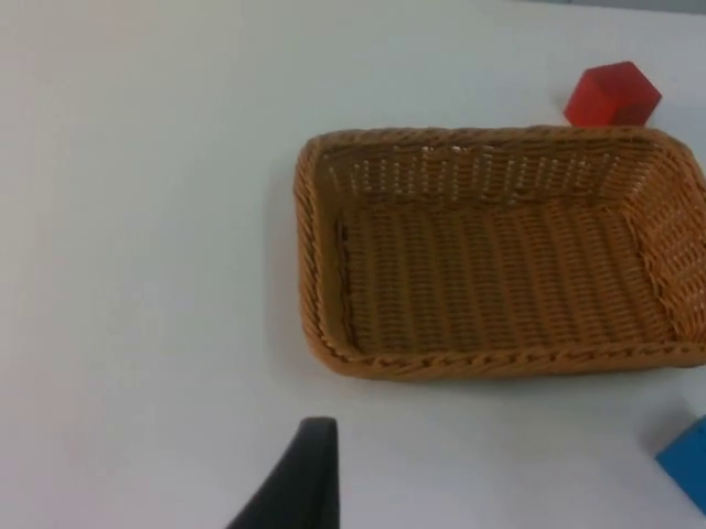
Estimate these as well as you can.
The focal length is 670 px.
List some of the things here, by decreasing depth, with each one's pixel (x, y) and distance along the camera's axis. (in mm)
- red cube: [617, 93]; 558 mm
- brown wicker basket: [425, 254]; 495 mm

